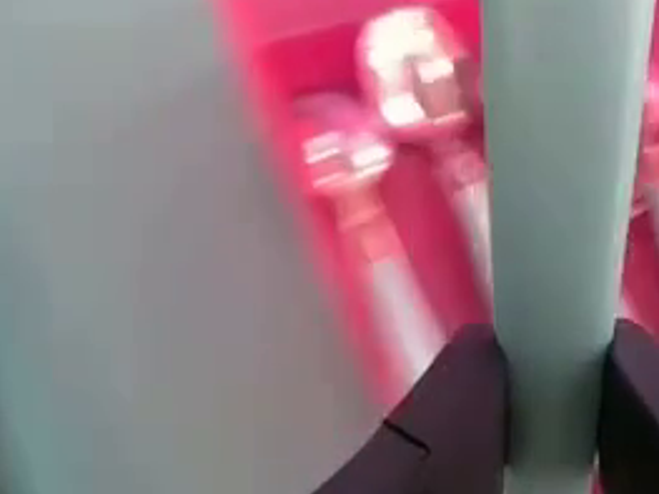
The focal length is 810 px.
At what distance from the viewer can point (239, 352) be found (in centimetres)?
29.5

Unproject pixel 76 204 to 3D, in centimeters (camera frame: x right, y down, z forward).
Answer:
(-9.0, -1.6, 32.0)

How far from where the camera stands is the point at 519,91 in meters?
0.072

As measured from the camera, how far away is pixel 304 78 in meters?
0.332

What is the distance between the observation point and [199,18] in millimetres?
363

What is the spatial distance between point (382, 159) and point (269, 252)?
0.056m

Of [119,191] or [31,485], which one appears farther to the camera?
[119,191]

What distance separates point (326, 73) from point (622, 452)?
272 mm

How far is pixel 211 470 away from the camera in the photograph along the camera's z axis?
277 mm

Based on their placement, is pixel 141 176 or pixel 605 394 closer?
pixel 605 394

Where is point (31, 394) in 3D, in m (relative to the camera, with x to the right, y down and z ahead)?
(-0.094, 0.048, 0.287)

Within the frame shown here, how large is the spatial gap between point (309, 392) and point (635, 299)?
0.415 feet

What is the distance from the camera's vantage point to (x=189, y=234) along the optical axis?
31.6 centimetres

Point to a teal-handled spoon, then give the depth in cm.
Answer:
(572, 86), 7.1 cm

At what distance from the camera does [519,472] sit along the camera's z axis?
0.094m

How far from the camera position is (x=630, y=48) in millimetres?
69

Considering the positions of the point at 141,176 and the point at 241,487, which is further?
the point at 141,176
